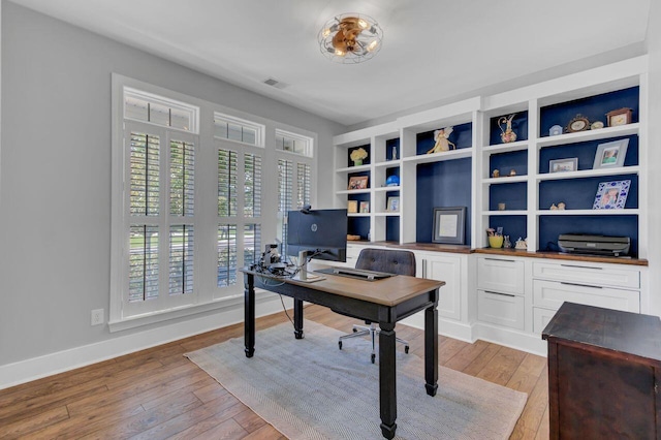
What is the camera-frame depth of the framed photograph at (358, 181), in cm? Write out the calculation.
Edge pixels: (347, 183), (368, 182)
Physical span across the view ≈ 31.5 cm
Span in the image = √((368 - 347)² + (183 - 182)²) = 21 px
Focal length ≈ 310 px
Depth = focal length × physical span / span in the image = 310 × 31.5 / 21 = 465.0 cm
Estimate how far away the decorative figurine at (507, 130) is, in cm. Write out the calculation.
Edge pixels: (506, 115), (507, 143)
Physical span across the view ≈ 29.3 cm
Span in the image = √((507 - 506)² + (143 - 115)²) = 28 px
Depth = focal length × physical span / span in the image = 310 × 29.3 / 28 = 324.4 cm
